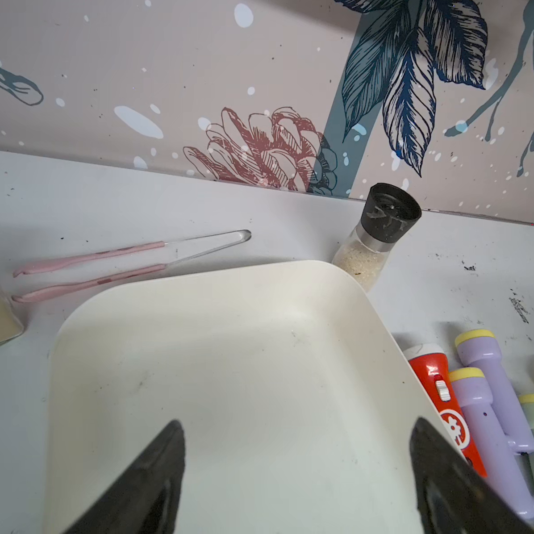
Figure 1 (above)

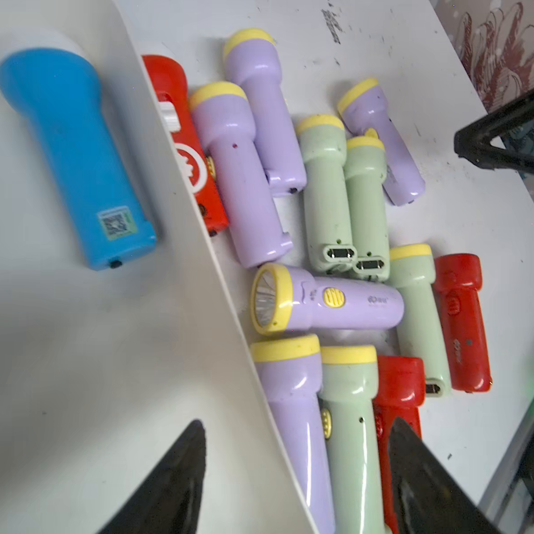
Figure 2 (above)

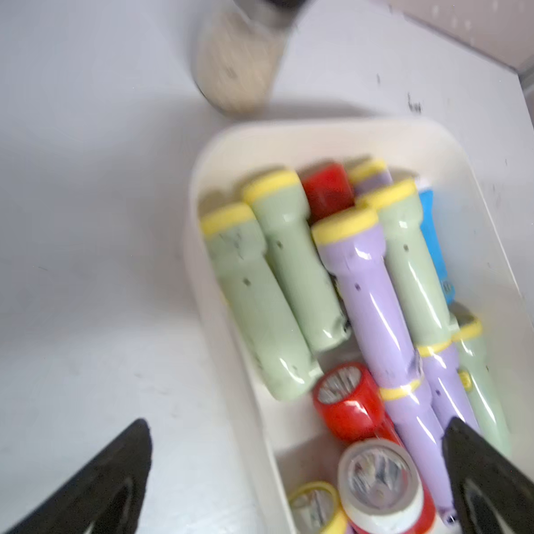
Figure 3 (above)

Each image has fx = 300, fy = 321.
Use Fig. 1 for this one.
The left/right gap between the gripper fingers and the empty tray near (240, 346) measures 6 cm left.
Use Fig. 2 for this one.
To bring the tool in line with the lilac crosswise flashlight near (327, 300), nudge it right.
